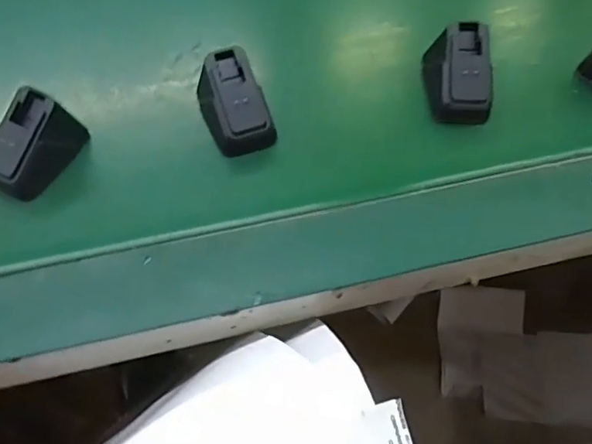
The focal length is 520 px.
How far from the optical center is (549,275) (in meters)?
1.038

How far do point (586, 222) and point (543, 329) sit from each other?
2.505ft

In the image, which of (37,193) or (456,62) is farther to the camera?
(456,62)

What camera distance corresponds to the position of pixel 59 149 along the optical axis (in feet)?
1.118

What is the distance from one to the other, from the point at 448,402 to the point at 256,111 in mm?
823

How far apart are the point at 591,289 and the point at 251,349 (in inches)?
35.17

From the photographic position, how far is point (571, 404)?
1.019 meters

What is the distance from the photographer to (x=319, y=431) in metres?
0.294

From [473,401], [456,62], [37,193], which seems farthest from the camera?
[473,401]

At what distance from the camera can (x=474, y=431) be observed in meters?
0.983

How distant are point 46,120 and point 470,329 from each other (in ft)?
3.011

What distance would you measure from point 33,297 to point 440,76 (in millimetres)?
307

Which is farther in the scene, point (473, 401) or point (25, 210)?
point (473, 401)

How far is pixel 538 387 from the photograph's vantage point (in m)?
1.031

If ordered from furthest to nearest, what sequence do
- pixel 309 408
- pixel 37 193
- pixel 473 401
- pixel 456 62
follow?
1. pixel 473 401
2. pixel 456 62
3. pixel 37 193
4. pixel 309 408

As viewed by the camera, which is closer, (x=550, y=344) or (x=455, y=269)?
(x=455, y=269)

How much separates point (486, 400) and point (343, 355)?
79.0 centimetres

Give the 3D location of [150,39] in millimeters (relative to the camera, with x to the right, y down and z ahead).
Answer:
(-227, -284, 801)

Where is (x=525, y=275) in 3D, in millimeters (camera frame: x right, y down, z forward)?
(442, 104, 1053)

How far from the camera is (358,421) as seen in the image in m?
0.304

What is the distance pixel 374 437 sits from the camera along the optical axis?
0.305 metres

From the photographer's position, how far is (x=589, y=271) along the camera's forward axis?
3.323 ft

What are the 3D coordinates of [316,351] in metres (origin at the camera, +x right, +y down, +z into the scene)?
(0.012, 0.080, 0.325)
